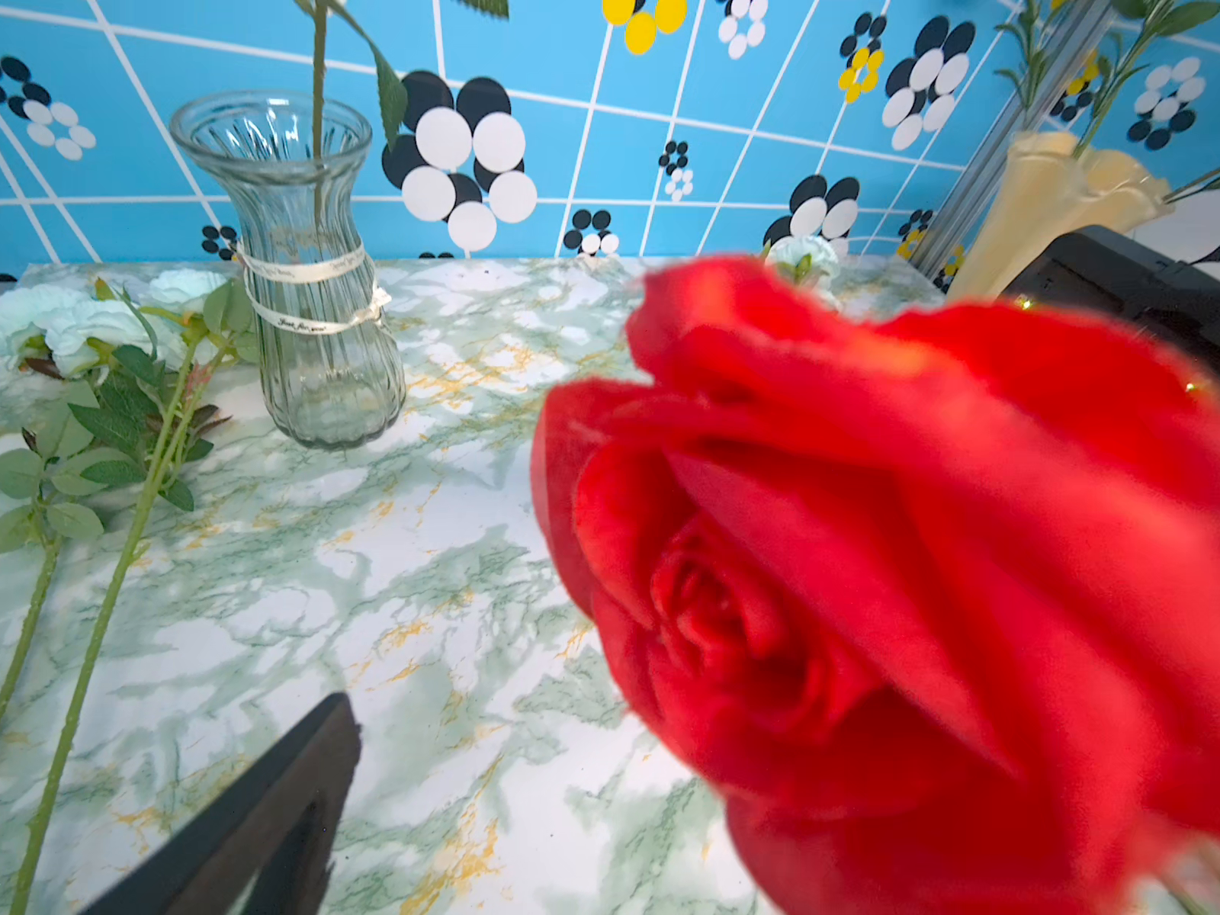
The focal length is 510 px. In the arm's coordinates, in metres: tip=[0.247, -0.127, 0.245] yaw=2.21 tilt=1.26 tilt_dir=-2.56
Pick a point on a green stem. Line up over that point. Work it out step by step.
Green stem: at (50, 544)
Spot straight below the gripper: (495, 880)
Gap right in the picture: about -0.292 m
Gap up in the picture: about 0.145 m
Picture right, in the arm's axes = (cos(yaw), sin(yaw)) = (cos(2.21), sin(2.21)) = (-0.597, 0.803)
Picture up, in the arm's axes = (-sin(yaw), cos(yaw)) = (-0.803, -0.597)
Move = gap right * picture right + gap up * picture up = -0.292 * (-0.597, 0.803) + 0.145 * (-0.803, -0.597) = (0.058, -0.321) m
Target = tip + move = (0.247, -0.127) + (0.058, -0.321) = (0.305, -0.448) m
Distance to move = sqrt(0.058^2 + (-0.321)^2) = 0.326 m
Lined up already (within 0.02 m)? 0.326 >= 0.02, so no
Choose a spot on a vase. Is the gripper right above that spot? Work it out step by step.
Vase: at (330, 354)
Spot straight below the gripper: (495, 880)
Gap right in the picture: about -0.149 m
Gap up in the picture: about 0.256 m
Picture right, in the arm's axes = (cos(yaw), sin(yaw)) = (cos(2.21), sin(2.21)) = (-0.597, 0.803)
Picture up, in the arm's axes = (-sin(yaw), cos(yaw)) = (-0.803, -0.597)
Move = gap right * picture right + gap up * picture up = -0.149 * (-0.597, 0.803) + 0.256 * (-0.803, -0.597) = (-0.117, -0.272) m
Target = tip + move = (0.247, -0.127) + (-0.117, -0.272) = (0.130, -0.399) m
Distance to move = sqrt((-0.117)^2 + (-0.272)^2) = 0.296 m
Lined up (within 0.02 m)? 0.296 >= 0.02, so no
